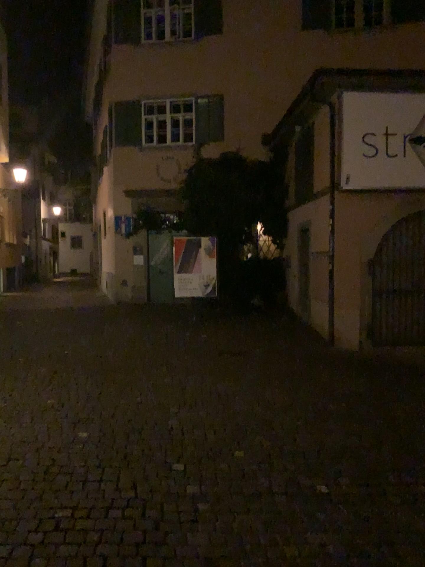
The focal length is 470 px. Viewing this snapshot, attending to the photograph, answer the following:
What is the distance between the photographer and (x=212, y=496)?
10.2ft

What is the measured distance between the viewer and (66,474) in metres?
3.23

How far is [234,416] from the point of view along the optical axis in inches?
180

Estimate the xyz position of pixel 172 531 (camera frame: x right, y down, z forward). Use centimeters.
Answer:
(-22, 144, 268)

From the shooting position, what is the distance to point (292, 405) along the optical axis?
496 cm

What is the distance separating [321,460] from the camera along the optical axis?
3.73 metres

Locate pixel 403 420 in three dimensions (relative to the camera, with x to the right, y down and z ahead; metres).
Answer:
(1.88, 1.41, 4.62)

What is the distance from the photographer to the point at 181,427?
4.24 meters

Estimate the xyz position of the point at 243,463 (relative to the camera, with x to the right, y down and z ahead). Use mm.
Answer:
(245, 1423, 3611)

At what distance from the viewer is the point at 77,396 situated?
484cm

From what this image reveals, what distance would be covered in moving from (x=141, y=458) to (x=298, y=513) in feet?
4.09

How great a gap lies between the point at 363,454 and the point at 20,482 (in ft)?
8.66

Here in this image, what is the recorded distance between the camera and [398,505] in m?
3.15

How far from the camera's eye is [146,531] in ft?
8.71
